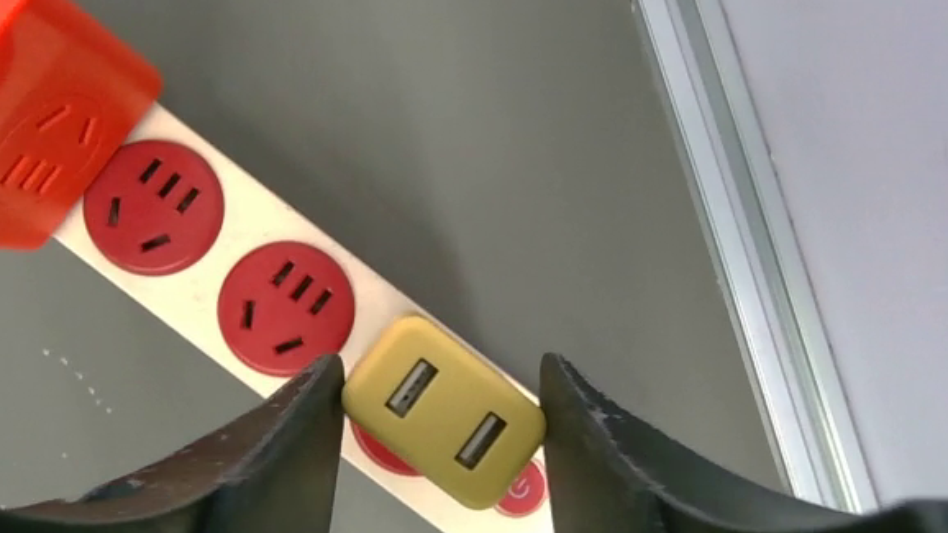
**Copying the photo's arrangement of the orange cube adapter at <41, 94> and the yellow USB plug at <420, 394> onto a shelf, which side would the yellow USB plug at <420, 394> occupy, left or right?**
Right.

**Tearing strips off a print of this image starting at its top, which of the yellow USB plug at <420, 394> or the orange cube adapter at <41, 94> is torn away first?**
The orange cube adapter.

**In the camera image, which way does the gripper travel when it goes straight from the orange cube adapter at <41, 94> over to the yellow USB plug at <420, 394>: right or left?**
Right.

